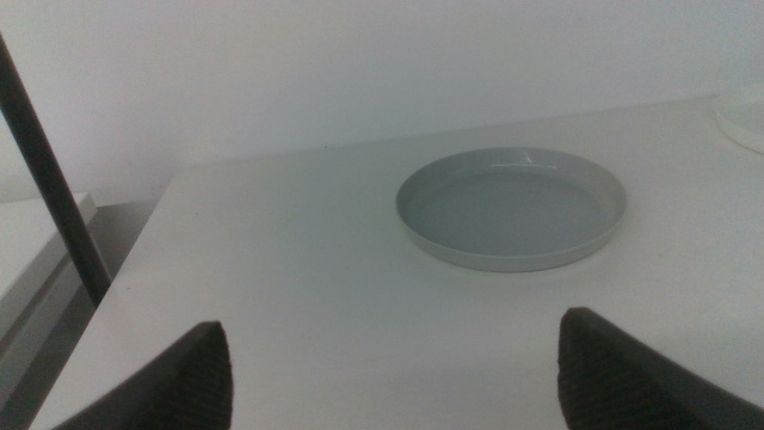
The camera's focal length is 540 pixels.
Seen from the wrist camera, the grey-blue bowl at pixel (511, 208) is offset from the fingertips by 11.1 cm to the right.
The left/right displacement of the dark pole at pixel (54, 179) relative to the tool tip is 24.1 cm to the left.
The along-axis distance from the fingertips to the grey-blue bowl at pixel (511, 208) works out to 34.6 cm.
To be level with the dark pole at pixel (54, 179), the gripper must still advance 27.7 cm.
